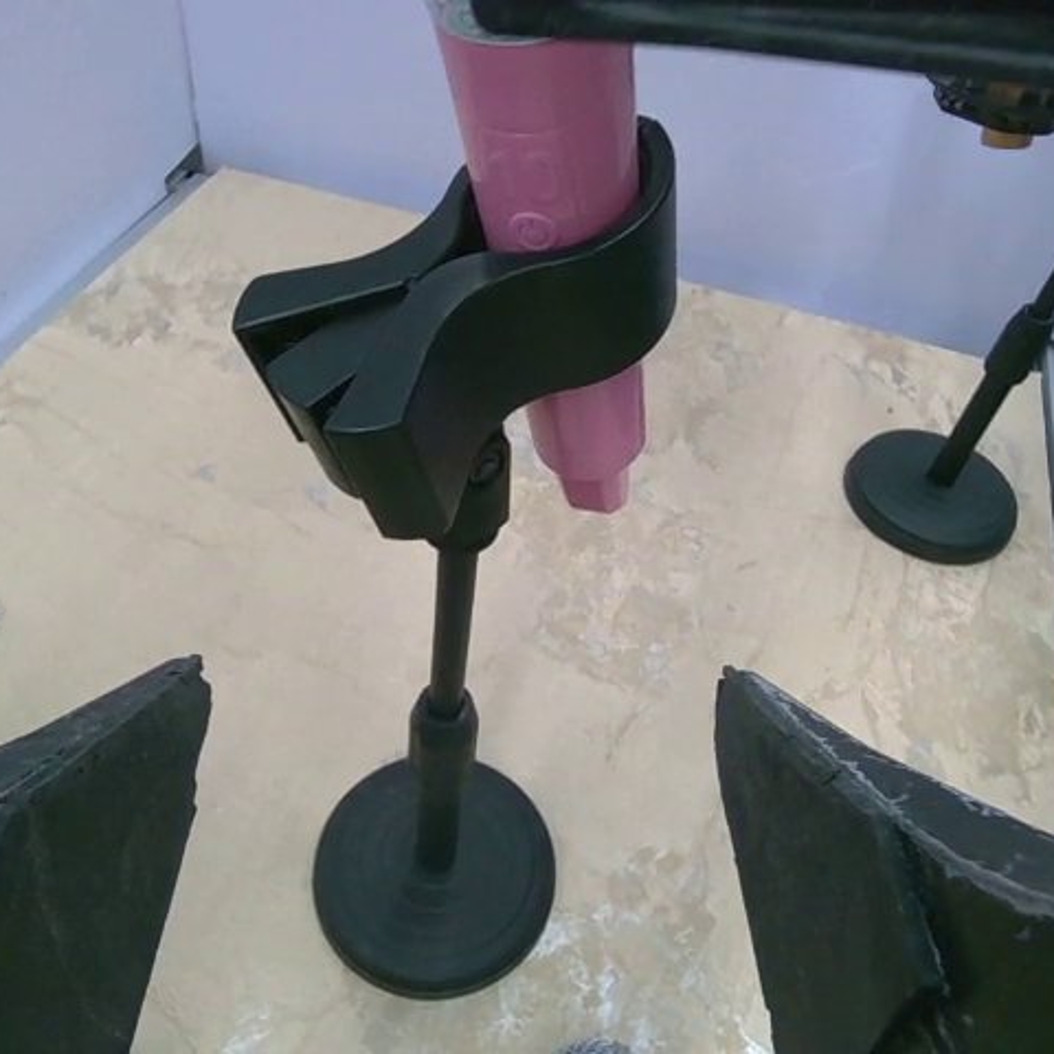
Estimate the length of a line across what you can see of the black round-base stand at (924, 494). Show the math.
True size ≈ 10.8 cm
Edges: (849, 459), (1010, 535)
Size in pixels = √((1010 - 849)² + (535 - 459)²) = 178 px
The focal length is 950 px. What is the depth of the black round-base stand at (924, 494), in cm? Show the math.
Distance = focal length × true size / size in pixels = 950 × 10.8 / 178 = 57.6 cm
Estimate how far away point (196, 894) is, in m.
0.419
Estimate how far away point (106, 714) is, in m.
0.116
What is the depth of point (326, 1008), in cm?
39.2
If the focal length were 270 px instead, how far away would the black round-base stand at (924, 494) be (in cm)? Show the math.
Distance = focal length × true size / size in pixels = 270 × 10.8 / 178 = 16.4 cm
